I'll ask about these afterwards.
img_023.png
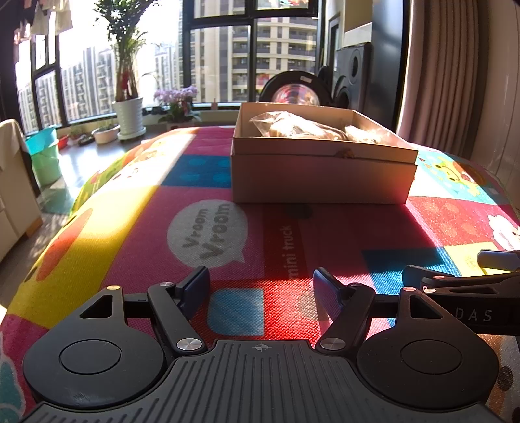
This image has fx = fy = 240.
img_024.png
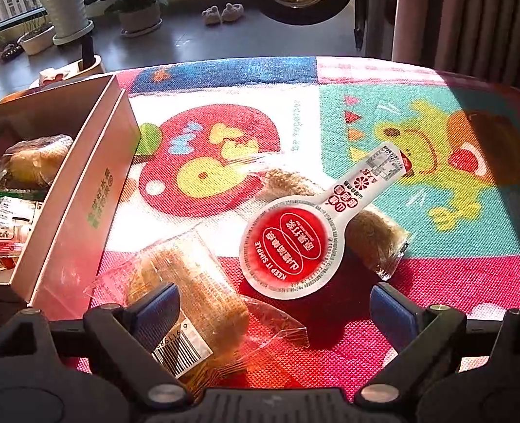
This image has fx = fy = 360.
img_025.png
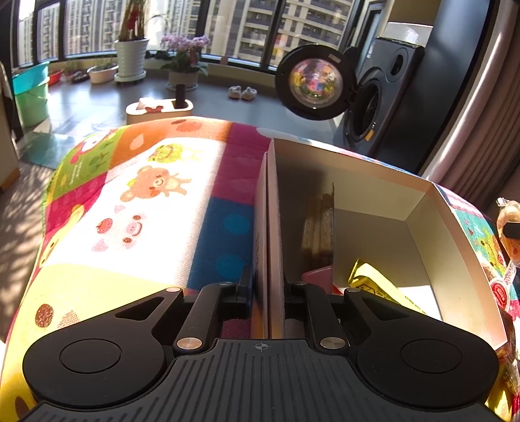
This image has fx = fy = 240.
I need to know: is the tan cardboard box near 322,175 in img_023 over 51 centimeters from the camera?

No

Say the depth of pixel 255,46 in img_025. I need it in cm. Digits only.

190.5

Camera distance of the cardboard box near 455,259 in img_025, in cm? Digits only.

18.1

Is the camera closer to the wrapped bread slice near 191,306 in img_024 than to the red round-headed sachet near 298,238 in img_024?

Yes

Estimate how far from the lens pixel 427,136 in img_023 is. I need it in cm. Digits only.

60.1

